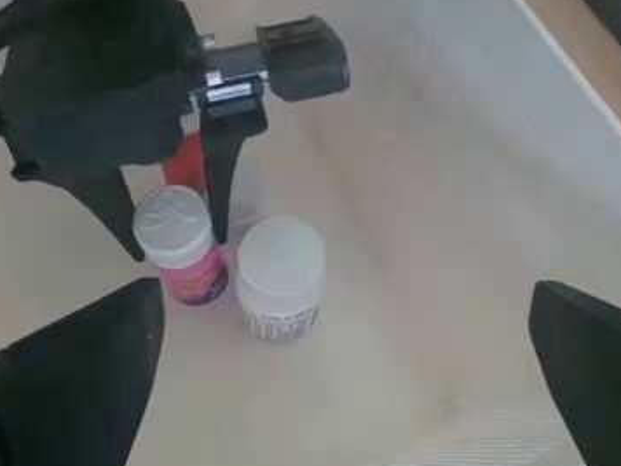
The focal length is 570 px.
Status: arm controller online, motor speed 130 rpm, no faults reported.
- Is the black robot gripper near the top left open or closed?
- Partly open
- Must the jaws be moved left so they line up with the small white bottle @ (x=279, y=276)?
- Yes.
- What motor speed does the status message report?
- The status message reports a motor speed of 130 rpm.
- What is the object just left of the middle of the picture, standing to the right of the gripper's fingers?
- A bottle with a white lid
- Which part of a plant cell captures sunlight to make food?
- The chloroplast
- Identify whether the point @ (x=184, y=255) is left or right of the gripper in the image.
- Left.
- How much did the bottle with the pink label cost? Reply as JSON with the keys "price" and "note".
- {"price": null, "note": "The price can't be told from the photo."}
